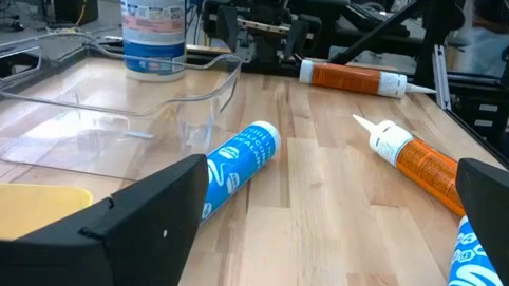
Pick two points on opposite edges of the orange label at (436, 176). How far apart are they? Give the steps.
Physical span ~ 4.5 cm
Edge pixels: (426, 190), (450, 159)
Apparent span = sqrt((450 - 426)**2 + (190 - 159)**2) = 39 px
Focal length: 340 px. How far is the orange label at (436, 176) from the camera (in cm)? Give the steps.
Distance = focal length * physical span / apparent span = 340 * 4.5 / 39 = 39.2 cm
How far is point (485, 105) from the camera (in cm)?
80.3
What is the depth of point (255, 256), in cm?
28.6
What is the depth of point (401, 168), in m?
0.421
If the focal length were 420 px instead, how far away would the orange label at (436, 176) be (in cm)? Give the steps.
Distance = focal length * physical span / apparent span = 420 * 4.5 / 39 = 48.5 cm
